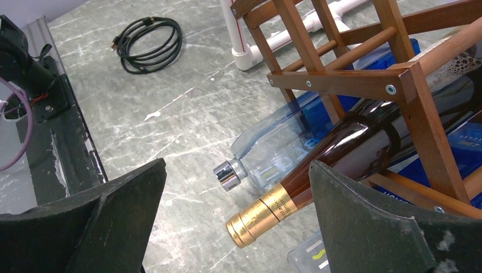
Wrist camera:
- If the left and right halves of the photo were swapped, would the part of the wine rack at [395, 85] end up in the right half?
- No
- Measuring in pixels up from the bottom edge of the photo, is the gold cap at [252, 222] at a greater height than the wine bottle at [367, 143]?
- No
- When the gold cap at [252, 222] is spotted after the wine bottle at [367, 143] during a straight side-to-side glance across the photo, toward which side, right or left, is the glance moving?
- Left
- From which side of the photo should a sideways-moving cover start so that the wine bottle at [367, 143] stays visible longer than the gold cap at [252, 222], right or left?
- Left
